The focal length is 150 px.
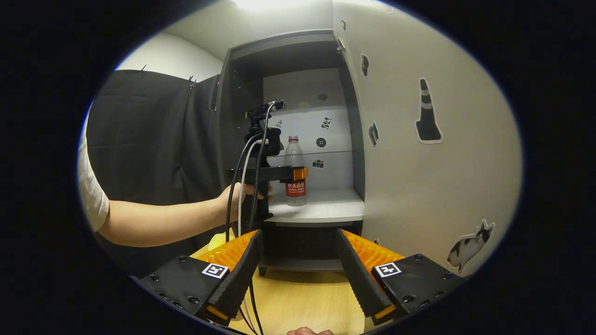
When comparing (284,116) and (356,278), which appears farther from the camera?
(284,116)

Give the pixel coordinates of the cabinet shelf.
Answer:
(321, 211)

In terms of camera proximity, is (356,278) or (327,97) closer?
(356,278)

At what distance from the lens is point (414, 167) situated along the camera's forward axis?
0.414ft

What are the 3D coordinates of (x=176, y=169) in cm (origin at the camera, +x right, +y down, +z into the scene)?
(-73.8, -1.1, 68.0)

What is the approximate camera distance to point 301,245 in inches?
19.81

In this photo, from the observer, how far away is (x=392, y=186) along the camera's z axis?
18.4 centimetres

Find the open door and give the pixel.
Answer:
[433, 186]

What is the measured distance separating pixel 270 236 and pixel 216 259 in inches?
22.34

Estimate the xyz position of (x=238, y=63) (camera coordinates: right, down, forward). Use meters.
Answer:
(-0.218, -0.440, 0.372)

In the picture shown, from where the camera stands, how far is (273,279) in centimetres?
40.8

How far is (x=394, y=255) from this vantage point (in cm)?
7.7

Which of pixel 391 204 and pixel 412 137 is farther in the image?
pixel 391 204

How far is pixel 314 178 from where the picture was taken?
626 millimetres

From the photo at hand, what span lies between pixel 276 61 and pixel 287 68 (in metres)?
0.10

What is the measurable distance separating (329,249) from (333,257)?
1.83 inches

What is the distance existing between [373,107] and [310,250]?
52.6 centimetres

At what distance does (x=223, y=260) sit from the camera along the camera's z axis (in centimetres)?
7.8

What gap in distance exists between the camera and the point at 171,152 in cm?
64.0

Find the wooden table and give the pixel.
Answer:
(302, 298)
